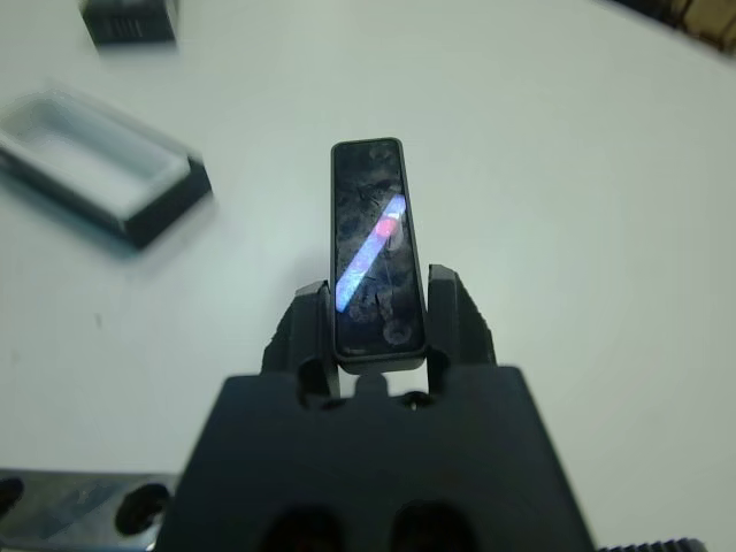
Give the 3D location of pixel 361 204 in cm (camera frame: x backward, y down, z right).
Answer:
(-11.9, -3.2, -0.6)

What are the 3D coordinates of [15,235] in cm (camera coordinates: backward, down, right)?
(-15.3, -2.8, -17.0)

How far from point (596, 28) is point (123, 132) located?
0.452 m

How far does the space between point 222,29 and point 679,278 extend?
0.358 meters

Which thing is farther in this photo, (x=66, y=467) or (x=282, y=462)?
(x=66, y=467)

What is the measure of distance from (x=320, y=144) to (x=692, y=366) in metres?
0.239

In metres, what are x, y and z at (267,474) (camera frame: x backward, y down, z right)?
(-0.048, 0.025, -0.016)

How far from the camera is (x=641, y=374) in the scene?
165 mm

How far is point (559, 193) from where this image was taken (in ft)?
0.717

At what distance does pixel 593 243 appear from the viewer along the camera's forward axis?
20.2 cm

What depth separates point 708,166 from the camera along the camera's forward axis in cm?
26.0

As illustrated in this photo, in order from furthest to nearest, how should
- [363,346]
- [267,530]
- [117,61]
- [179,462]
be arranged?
[117,61] → [179,462] → [363,346] → [267,530]

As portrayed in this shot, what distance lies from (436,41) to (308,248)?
24.0 centimetres

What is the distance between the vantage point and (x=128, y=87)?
21.1 cm

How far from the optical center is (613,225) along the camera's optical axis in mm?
212

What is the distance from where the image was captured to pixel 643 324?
0.588 feet

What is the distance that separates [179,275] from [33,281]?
60mm

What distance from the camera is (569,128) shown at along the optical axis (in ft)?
0.837

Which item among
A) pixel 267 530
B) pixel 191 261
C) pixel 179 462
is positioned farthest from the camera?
pixel 191 261

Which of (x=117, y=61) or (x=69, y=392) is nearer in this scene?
(x=69, y=392)

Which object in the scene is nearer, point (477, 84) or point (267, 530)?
point (267, 530)

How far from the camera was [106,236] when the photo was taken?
0.525 ft

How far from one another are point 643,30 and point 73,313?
576 mm
